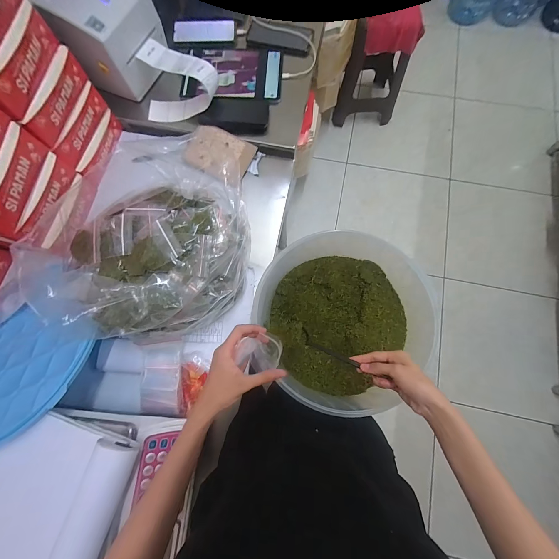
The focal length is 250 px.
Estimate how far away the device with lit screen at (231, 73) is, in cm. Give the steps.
Opposite edges: (183, 80), (281, 84)
Real size: about 25.0 cm
Apparent size = sqrt((281 - 183)^2 + (84 - 80)^2) = 98 px
Depth = focal length * real size / apparent size = 250 * 25.0 / 98 = 63.8 cm
